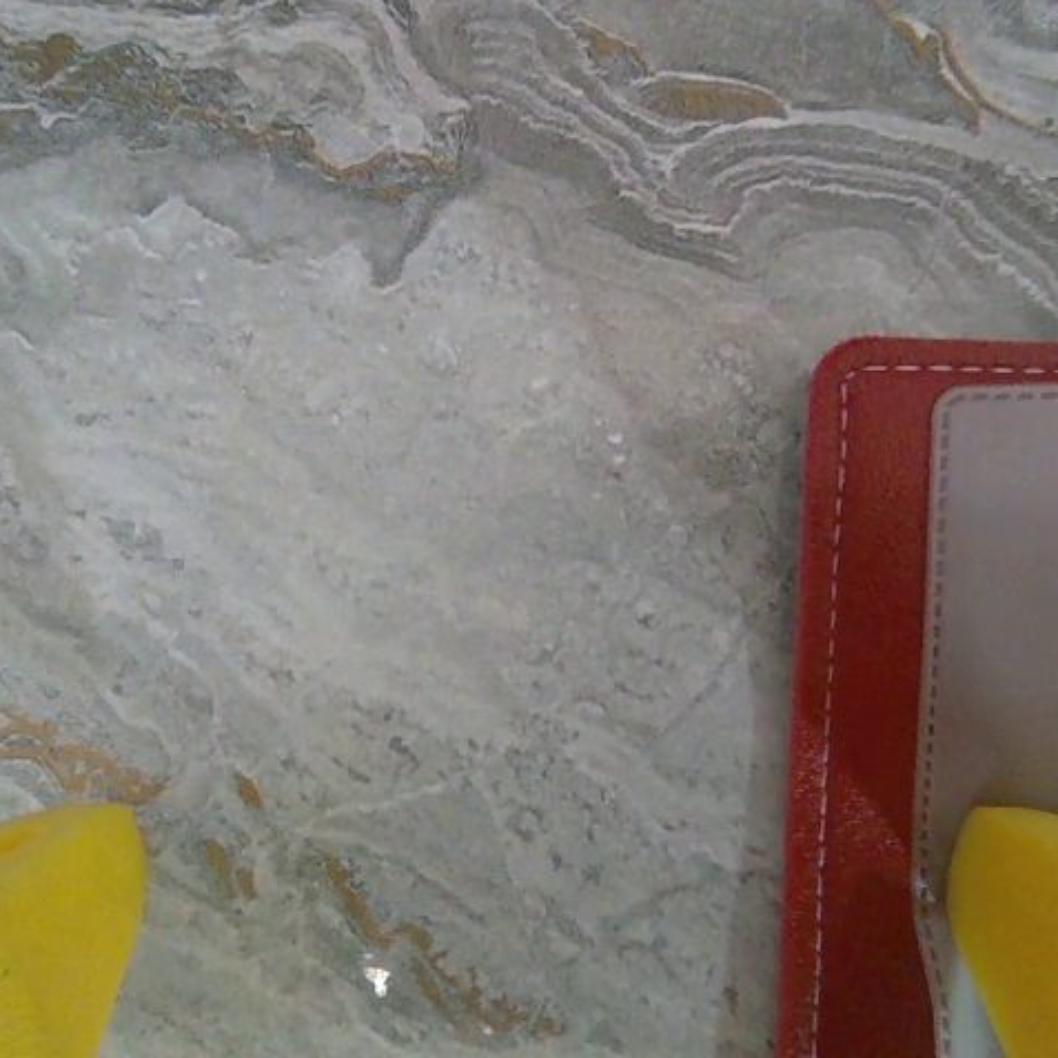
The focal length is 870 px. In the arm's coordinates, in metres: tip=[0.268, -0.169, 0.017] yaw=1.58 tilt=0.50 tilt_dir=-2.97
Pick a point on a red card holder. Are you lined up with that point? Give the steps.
Red card holder: at (852, 1001)
Spot straight below the gripper: (553, 836)
Error right in the image ≈ 0.033 m
Error up in the image ≈ -0.016 m
Image right, in the arm's axes = (cos(yaw), sin(yaw)) = (cos(1.58), sin(1.58)) = (-0.009, 1.000)
Image up, in the arm's axes = (-sin(yaw), cos(yaw)) = (-1.000, -0.009)
Move = error right × image right + error up × image up = 0.033 × (-0.009, 1.000) + (-0.016) × (-1.000, -0.009) = (0.016, 0.033) m
New position = tip + move = (0.268, -0.169) + (0.016, 0.033) = (0.284, -0.136) m
Distance to move = √(0.016² + 0.033²) = 0.037 m
Lined up (within 0.02 m)? 0.037 ≥ 0.02, so no
